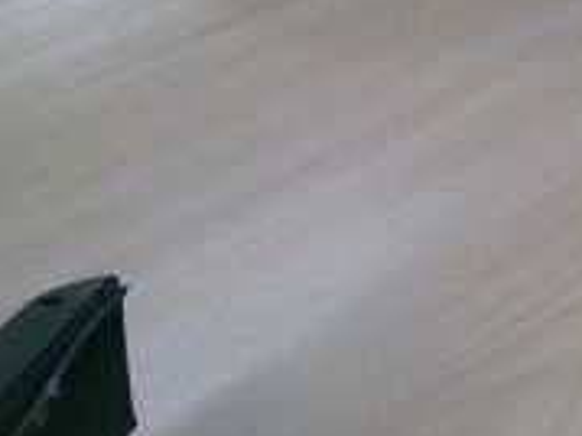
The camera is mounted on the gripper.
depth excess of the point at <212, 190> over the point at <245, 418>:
25 mm
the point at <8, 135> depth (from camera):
160 mm
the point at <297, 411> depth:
137 mm
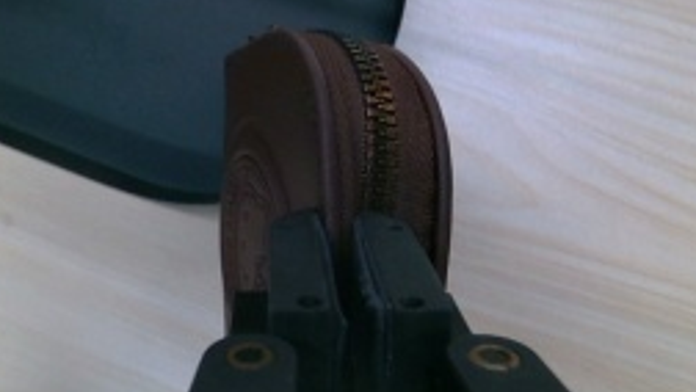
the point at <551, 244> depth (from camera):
249 mm
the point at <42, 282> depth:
249 mm
